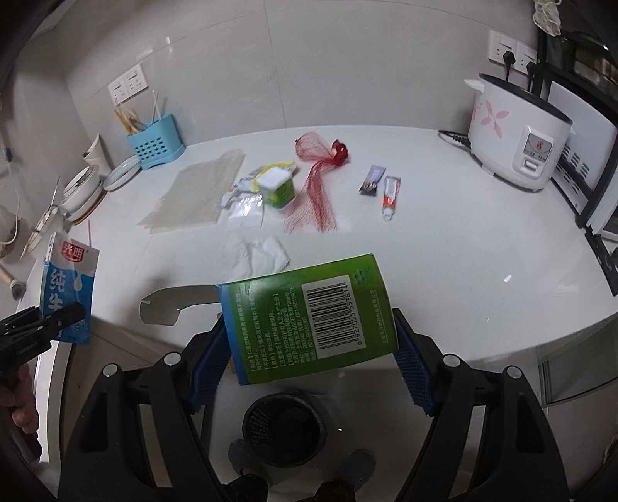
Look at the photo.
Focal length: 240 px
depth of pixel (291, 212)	35.9 centimeters
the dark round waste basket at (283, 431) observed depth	74.1 centimeters
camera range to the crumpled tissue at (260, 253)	31.5 centimeters
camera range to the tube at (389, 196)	34.0 centimeters
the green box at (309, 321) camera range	9.7 centimeters
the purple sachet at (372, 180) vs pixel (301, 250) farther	the purple sachet at (372, 180)
